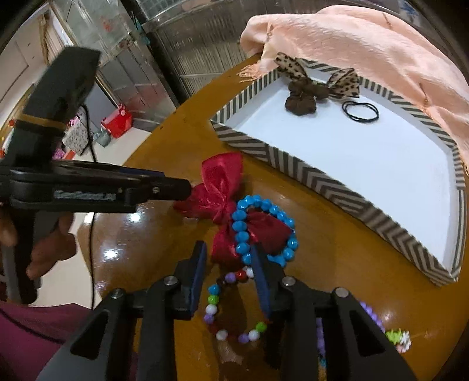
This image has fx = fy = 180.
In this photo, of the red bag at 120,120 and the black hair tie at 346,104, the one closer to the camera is the black hair tie.
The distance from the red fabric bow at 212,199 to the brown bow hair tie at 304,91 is 7.6 inches.
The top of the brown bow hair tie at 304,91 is 2.2 inches above the tabletop.
